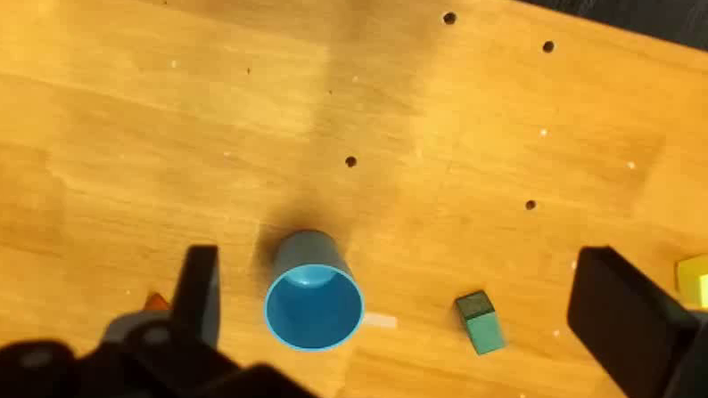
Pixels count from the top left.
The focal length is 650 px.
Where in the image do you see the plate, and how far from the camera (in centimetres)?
I can't tell, because I don't see any plate.

Where in the image can you see a blue cup?
column 313, row 308

depth from camera for the surface at column 159, row 164
Roughly is fine.
It's about 54 centimeters away.

